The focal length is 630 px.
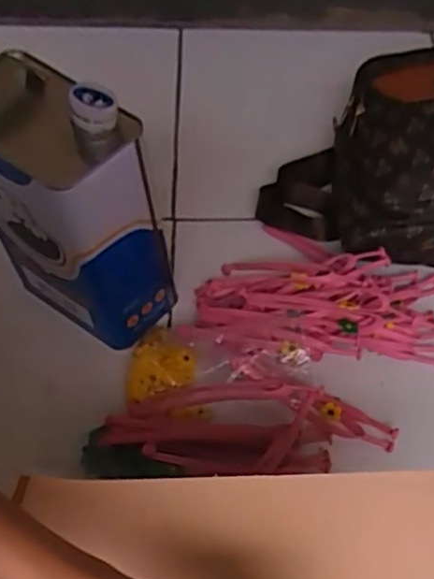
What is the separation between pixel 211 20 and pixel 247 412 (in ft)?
2.107

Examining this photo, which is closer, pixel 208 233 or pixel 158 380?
pixel 158 380

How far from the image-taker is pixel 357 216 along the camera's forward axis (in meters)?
0.727

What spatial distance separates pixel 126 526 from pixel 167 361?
0.339 meters

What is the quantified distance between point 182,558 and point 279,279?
0.412 meters

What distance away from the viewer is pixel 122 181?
59.7 cm

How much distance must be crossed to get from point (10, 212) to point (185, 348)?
0.210 meters

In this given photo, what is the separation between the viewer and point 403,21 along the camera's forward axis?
102.2 cm

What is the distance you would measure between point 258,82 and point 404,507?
798 mm

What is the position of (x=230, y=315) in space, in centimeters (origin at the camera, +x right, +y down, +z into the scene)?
(1.7, 3.2, 69.1)

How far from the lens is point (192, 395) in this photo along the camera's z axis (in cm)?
64.3

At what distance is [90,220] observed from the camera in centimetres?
60.4

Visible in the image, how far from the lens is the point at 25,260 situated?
0.713 meters

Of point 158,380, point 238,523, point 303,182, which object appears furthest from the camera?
point 303,182

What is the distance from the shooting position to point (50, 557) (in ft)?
0.903

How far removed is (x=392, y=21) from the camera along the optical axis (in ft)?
3.357

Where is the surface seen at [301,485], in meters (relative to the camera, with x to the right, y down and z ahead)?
(0.052, 0.120, 0.368)

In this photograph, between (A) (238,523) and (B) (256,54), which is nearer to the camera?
(A) (238,523)

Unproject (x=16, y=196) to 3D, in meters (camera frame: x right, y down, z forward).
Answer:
(-0.172, -0.074, 0.614)

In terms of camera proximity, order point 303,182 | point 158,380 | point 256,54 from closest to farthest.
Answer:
1. point 158,380
2. point 303,182
3. point 256,54

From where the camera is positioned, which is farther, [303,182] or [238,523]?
[303,182]

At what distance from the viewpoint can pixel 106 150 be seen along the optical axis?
0.582 meters

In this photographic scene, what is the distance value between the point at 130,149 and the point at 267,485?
12.97 inches
